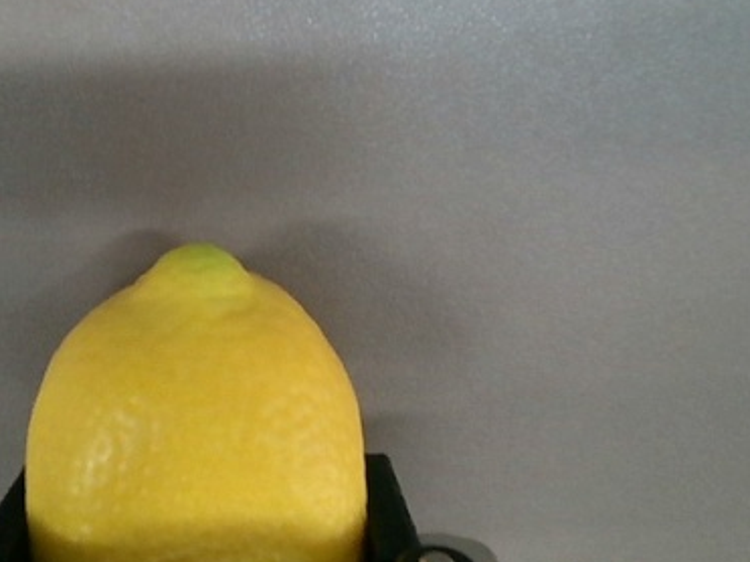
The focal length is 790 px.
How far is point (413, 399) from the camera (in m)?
0.166
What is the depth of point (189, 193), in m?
0.158
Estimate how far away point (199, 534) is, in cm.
11.7
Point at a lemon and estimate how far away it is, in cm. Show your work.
Location: (199, 486)
Opposite edges: (27, 465), (362, 465)
Size in the image = 362 - 27 = 335 px
Physical size ≈ 5.5 cm
Depth = focal length * physical size / size in the image = 790 * 5.5 / 335 = 13.0 cm
